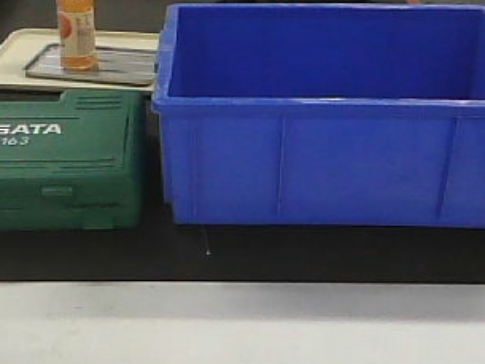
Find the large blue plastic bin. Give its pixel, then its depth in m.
(290, 116), 0.863 m
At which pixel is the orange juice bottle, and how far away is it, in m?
(75, 13), 1.317 m
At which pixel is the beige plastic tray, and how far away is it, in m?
(8, 67), 1.380 m
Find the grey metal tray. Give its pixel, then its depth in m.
(115, 64), 1.387 m
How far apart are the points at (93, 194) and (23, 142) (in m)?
0.137
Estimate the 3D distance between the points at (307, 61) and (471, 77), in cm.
24.6
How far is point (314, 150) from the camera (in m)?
0.894
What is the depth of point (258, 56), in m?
1.185
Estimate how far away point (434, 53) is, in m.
1.175
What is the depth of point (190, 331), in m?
0.845
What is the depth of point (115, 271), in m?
0.920
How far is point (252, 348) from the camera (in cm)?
82.2
